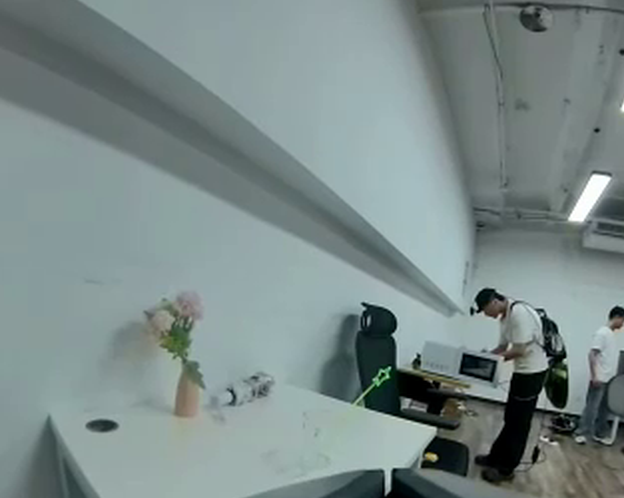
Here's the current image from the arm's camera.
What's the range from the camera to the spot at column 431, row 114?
Depth: 83.7 in.
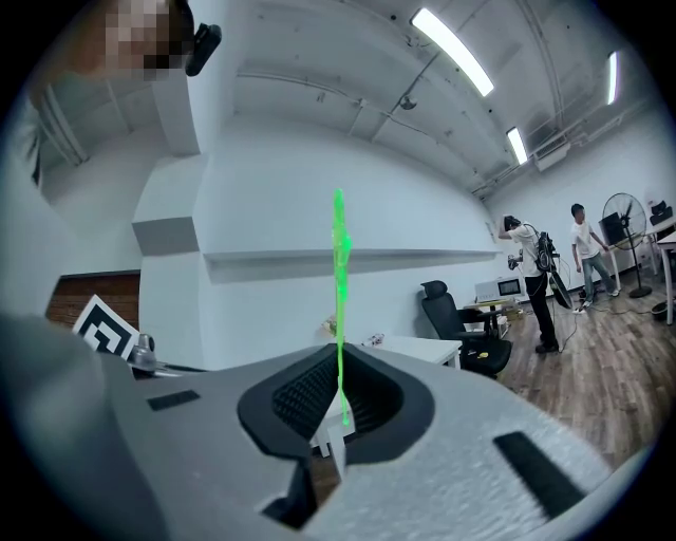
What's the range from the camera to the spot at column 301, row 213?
Depth: 43.9 in.
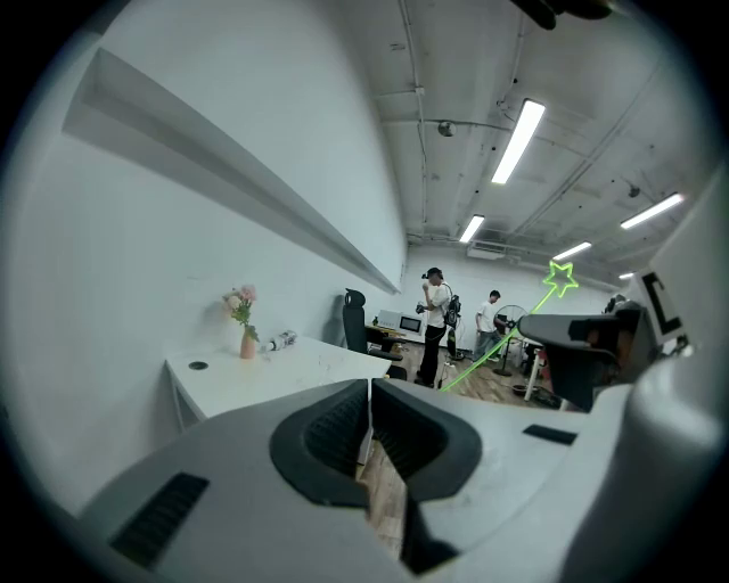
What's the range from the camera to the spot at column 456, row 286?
Depth: 186.1 in.
